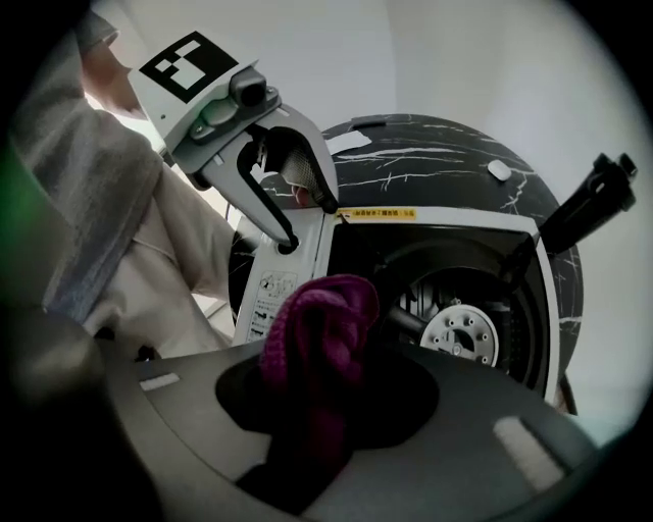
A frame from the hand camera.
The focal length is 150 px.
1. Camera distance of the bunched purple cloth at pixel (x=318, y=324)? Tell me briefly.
Somewhere near 8.2 centimeters.
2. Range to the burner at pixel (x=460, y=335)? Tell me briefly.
The depth is 8.8 centimeters.
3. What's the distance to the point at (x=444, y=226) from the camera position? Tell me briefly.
It's 11.7 centimeters away.
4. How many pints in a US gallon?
There are 8 US pints in a US gallon.
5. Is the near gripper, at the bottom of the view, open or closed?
closed on the purple cloth
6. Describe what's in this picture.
A wrist or gripper camera view of a purple cloth held over a white-framed appliance with a round metal part inside, on a dark marble-patterned table, with a second gripper and a person at the left.
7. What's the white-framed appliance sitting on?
a round black marble-patterned table
